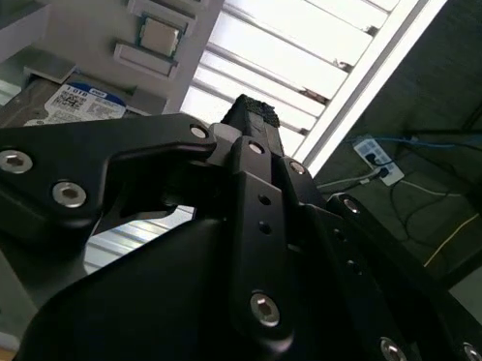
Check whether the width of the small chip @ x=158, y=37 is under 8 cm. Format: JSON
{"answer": true}

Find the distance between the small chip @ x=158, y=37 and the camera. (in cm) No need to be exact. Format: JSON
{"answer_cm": 34}

